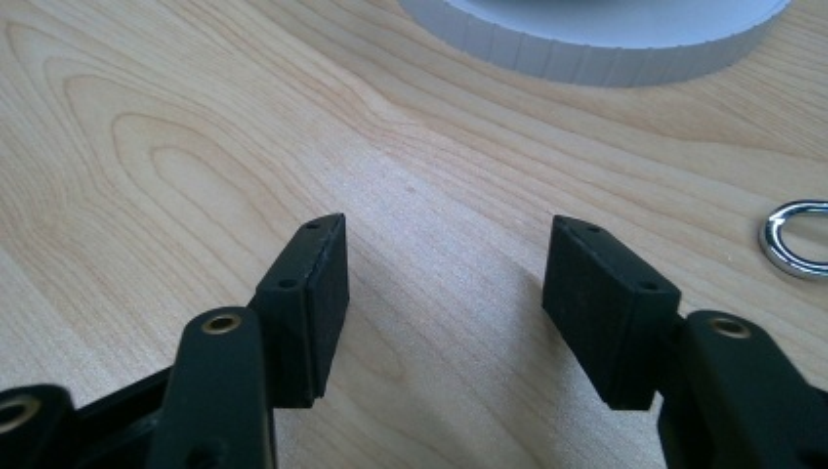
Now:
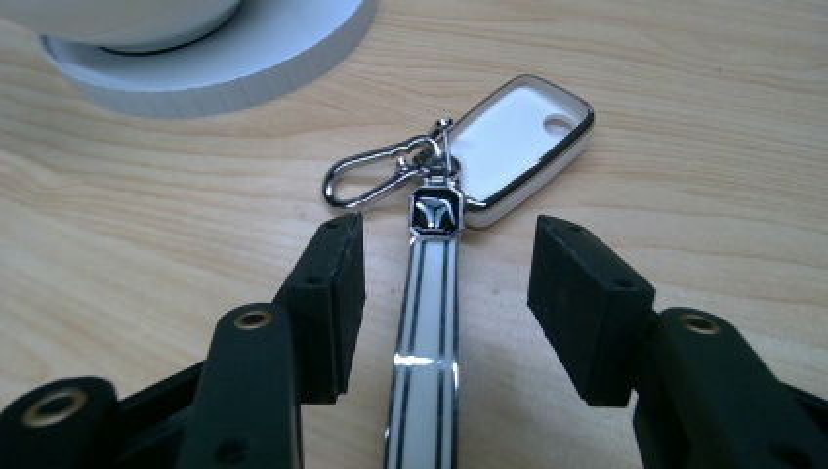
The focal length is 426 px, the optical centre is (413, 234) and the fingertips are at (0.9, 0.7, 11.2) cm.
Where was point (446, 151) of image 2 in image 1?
out of view
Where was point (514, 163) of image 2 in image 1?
out of view
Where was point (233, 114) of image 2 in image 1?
[606, 90]
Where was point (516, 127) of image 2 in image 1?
out of view
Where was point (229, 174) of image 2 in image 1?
[614, 170]
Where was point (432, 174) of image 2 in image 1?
out of view
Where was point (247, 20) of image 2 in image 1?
out of view
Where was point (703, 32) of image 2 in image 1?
out of view
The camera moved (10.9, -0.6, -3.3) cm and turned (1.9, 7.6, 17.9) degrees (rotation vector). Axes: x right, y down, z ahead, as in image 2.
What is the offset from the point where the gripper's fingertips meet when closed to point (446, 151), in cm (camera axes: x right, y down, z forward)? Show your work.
In image 1: out of view, so can't triangulate
Depth by eye ≈ 15.0 cm
Right of the camera = (x − centre x) × depth / focal length = (446 − 413) × 15.0 / 426 = 1.2 cm
Down from the camera = (y − centre y) × depth / focal length = (151 − 234) × 15.0 / 426 = -2.9 cm
From the fingertips = (right, down, depth) − fingertips = (1.2, -2.9, 15.0) − (0.9, 0.7, 11.2) = (0.3, -3.6, 3.8) cm
Between the fingers? no
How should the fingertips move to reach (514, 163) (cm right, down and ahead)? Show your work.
In image 1: out of view, so can't triangulate
Depth by eye ≈ 14.8 cm
Right of the camera = (x − centre x) × depth / focal length = (514 − 413) × 14.8 / 426 = 3.5 cm
Down from the camera = (y − centre y) × depth / focal length = (163 − 234) × 14.8 / 426 = -2.5 cm
From the fingertips = (right, down, depth) − fingertips = (3.5, -2.5, 14.8) − (0.9, 0.7, 11.2) = (2.6, -3.2, 3.6) cm
Between the fingers? no
